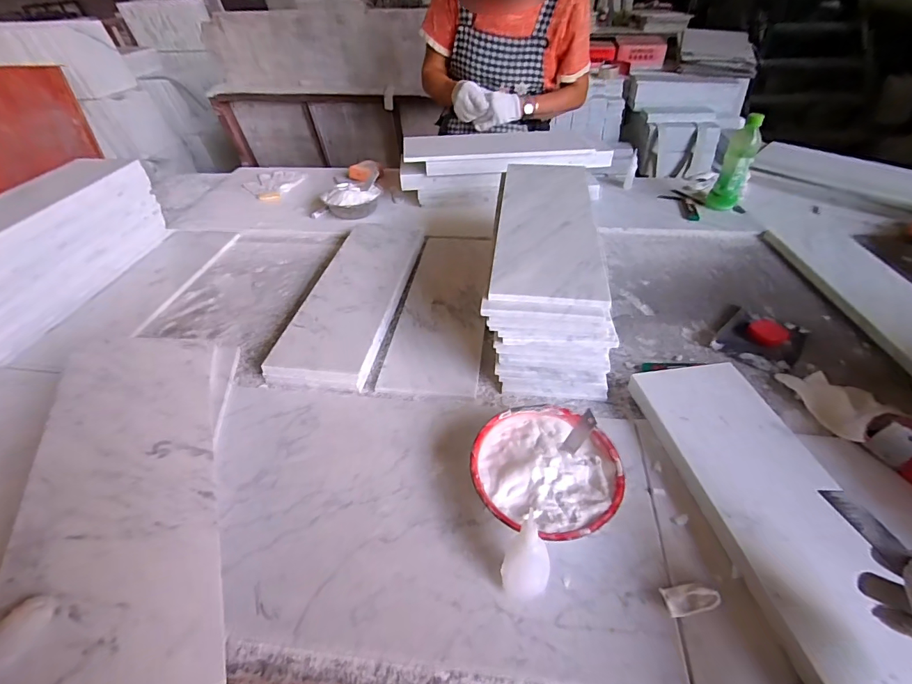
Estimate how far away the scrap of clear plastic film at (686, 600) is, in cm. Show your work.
Opposite edges: (665, 604), (720, 594)
Physical span ≈ 5.4 cm
Apparent span = sqrt((720 - 665)^2 + (604 - 594)^2) = 56 px
Focal length ≈ 430 px
Depth = focal length * physical span / apparent span = 430 * 5.4 / 56 = 41.5 cm
